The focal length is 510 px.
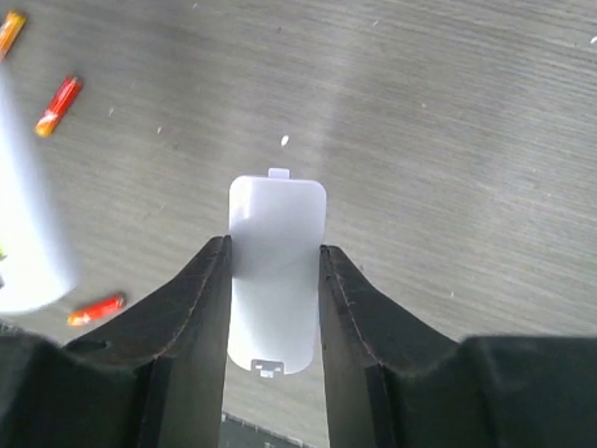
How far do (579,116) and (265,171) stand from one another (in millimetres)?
175

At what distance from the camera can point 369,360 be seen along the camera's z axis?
64mm

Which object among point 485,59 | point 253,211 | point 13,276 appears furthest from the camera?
point 485,59

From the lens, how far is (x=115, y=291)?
34.6 centimetres

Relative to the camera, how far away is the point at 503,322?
0.304 metres

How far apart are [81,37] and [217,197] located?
13.2cm

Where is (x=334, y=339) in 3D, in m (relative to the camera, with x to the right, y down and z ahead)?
(0.006, 0.021, 0.095)

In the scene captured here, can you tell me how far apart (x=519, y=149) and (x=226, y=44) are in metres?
0.176

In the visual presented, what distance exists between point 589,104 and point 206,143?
0.705ft

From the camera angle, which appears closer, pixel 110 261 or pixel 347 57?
pixel 347 57

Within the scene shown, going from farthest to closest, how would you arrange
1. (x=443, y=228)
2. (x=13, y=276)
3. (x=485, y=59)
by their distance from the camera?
(x=443, y=228) > (x=485, y=59) > (x=13, y=276)

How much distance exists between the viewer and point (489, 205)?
0.950ft

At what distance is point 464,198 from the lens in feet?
0.954

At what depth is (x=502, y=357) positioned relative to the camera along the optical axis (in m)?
0.035

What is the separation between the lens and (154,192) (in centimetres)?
32.4

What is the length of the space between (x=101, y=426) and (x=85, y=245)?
319mm

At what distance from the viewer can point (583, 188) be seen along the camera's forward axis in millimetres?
279

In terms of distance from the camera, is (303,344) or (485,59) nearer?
(303,344)

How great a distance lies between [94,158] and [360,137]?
0.563 ft

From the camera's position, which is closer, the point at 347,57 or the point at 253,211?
the point at 253,211

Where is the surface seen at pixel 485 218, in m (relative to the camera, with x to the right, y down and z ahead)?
(0.106, -0.004, 0.292)

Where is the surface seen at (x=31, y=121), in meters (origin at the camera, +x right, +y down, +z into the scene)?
(-0.176, -0.067, 0.327)

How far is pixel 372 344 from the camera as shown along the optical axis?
7.5 cm
